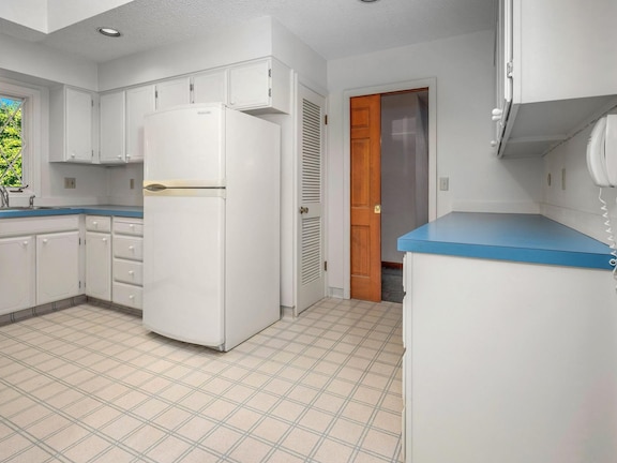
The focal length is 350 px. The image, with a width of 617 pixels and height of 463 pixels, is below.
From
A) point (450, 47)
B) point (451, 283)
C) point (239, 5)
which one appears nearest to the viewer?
point (451, 283)

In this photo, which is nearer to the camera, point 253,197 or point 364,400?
point 364,400

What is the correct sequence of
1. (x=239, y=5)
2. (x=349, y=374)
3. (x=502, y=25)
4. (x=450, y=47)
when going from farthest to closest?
1. (x=450, y=47)
2. (x=239, y=5)
3. (x=349, y=374)
4. (x=502, y=25)

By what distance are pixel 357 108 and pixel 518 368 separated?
9.12 feet

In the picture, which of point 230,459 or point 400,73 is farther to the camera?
point 400,73

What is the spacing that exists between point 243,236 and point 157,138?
2.84 ft

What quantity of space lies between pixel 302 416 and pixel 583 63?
1.67m

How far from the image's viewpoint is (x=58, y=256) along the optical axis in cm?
308

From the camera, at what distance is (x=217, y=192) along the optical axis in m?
2.17

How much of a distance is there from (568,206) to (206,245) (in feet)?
6.59

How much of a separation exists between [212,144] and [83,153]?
7.39ft

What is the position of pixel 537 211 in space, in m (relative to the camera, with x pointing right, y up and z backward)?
(1.76, 0.15, -2.61)

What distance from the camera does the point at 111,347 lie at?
2.37 metres

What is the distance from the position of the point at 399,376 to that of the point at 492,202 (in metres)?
1.65

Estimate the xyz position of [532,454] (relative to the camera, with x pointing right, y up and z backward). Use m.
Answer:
(0.65, -0.64, -0.99)

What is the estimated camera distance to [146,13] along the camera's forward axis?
8.36 feet

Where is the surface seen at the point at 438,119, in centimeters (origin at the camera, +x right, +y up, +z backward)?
(113, 97, -294)

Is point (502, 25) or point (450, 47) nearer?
point (502, 25)

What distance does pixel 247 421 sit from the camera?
5.18ft

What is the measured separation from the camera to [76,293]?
127 inches

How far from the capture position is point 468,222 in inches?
71.8

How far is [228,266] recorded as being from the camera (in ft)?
7.42

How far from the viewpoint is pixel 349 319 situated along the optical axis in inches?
113
